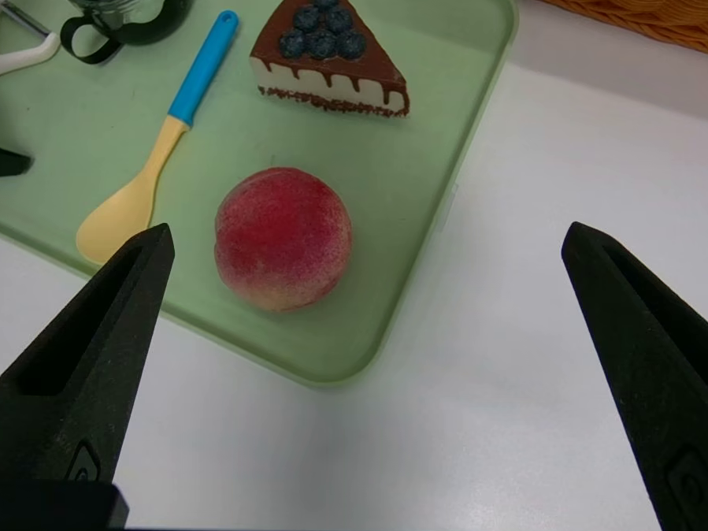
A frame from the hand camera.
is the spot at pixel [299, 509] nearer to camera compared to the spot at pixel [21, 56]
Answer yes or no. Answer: Yes.
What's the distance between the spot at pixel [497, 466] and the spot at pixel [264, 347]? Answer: 5.6in.
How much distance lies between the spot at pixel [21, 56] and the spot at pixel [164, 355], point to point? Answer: 9.4in.
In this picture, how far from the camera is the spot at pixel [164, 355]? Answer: 11.9in.
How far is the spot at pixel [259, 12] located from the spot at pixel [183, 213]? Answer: 5.7in.
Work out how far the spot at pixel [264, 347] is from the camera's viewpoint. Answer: 11.6in.
